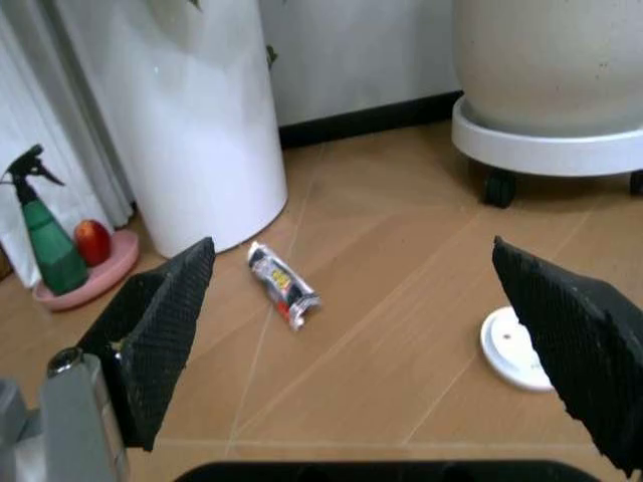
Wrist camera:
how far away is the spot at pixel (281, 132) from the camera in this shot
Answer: 108.8 cm
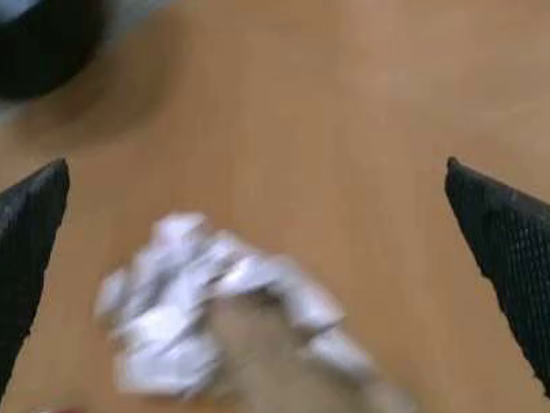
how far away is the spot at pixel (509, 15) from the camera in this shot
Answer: 53.1 cm
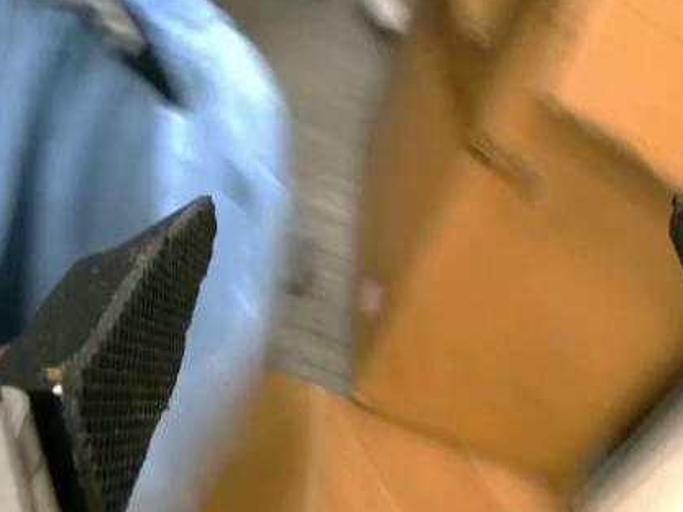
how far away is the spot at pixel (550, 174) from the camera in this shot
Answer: 50.3 cm
